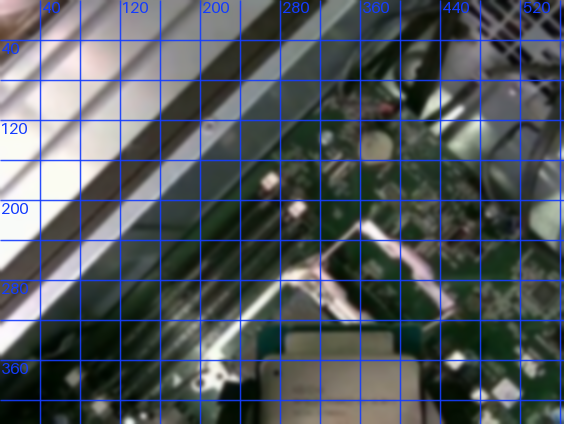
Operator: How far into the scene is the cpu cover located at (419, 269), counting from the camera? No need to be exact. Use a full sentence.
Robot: From the viewpoint of this photo, the cpu cover located at (419, 269) is 31 cm away.
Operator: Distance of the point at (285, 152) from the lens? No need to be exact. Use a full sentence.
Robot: The photo places the point at (285, 152) at a depth of 33 cm.
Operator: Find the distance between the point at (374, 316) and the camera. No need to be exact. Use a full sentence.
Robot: The camera's distance to the point at (374, 316) comes out to 32 cm.
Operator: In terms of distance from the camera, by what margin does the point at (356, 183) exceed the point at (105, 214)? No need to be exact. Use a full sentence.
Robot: From the camera, the point at (356, 183) is more distant than the point at (105, 214) by 14 cm.
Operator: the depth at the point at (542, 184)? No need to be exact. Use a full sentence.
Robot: From the lens, the point at (542, 184) is about 33 cm away.
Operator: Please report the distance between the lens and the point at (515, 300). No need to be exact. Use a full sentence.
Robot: The z-distance from the camera to the point at (515, 300) is 32 cm.
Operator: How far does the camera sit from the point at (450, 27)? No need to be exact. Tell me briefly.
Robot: The depth at the point at (450, 27) is 33 cm.
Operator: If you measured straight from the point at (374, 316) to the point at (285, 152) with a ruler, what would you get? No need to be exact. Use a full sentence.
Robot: The point at (374, 316) and the point at (285, 152) sit about 10 cm from each other.
